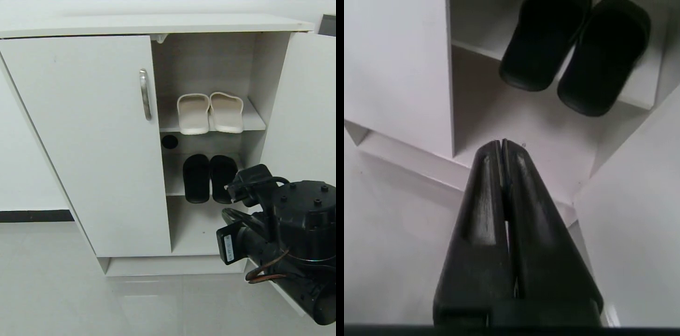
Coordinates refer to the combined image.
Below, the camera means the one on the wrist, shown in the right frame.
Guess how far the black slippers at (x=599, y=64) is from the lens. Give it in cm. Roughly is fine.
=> about 42 centimeters
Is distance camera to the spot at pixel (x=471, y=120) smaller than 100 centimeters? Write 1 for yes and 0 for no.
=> 1
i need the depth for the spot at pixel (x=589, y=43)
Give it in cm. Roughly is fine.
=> about 43 centimeters
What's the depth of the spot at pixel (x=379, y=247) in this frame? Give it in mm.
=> about 628 millimeters
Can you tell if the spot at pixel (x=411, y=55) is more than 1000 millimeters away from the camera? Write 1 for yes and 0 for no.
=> 0
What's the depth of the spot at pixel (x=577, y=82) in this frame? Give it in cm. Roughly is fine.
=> about 42 centimeters
